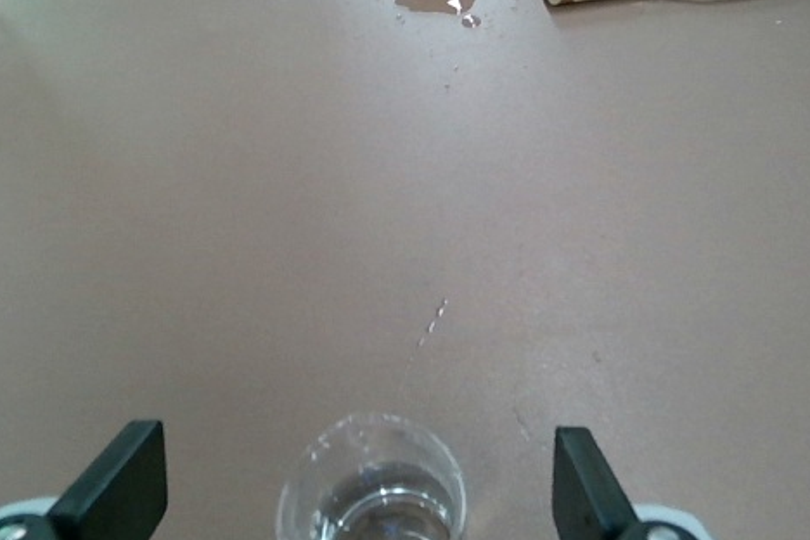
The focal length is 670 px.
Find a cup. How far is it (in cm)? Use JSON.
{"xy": [372, 506], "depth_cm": 22.3}
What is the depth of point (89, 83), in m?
0.44
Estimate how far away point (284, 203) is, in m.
0.33
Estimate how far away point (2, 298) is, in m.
0.31
